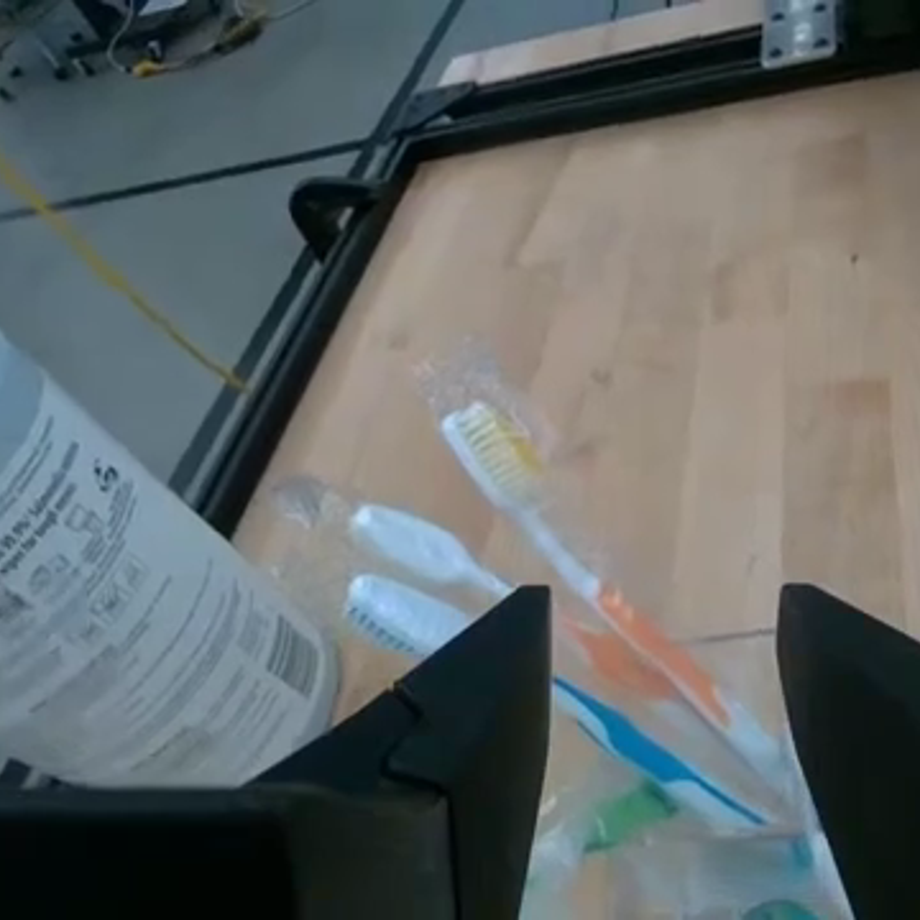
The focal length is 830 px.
What forward distance along the gripper's axis separates the fingertips from the white canister?
(a) 22 cm
(b) 11 cm
(b) 11 cm

How far across, left or right, is the white canister from the jaws?
(a) 18 cm to the right
(b) 18 cm to the left
(b) 18 cm to the left

